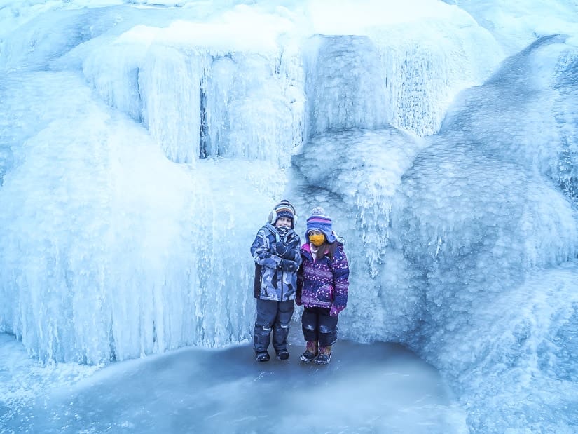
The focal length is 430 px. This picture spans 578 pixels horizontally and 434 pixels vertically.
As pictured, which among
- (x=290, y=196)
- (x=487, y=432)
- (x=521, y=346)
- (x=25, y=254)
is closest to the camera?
(x=487, y=432)

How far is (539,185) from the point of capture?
527 cm

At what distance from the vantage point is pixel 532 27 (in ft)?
30.3

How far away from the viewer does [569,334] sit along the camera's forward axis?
383cm

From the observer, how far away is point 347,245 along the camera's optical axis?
531 centimetres

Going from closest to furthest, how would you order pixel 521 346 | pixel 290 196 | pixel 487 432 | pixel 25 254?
pixel 487 432
pixel 521 346
pixel 25 254
pixel 290 196

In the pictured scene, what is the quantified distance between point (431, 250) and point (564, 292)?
54.8 inches

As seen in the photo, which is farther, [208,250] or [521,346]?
[208,250]

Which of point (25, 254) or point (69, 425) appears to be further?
point (25, 254)

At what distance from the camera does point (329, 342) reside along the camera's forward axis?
4.38 meters

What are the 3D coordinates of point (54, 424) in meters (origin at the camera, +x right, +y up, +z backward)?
(-1.93, -1.71, -3.53)

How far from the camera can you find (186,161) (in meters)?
6.13

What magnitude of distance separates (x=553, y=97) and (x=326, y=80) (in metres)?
3.35

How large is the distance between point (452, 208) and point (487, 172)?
788 millimetres

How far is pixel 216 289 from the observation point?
5039mm

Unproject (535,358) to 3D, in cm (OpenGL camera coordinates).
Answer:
(217, -125, -376)

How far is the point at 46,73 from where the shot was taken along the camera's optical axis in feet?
21.5

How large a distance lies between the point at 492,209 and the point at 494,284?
0.89 m

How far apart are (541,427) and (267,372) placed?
94.5 inches

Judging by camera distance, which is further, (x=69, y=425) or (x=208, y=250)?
(x=208, y=250)

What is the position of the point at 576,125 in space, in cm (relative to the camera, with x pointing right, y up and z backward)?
(378, 121, -562)

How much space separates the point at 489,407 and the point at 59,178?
510 centimetres

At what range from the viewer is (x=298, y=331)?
521cm
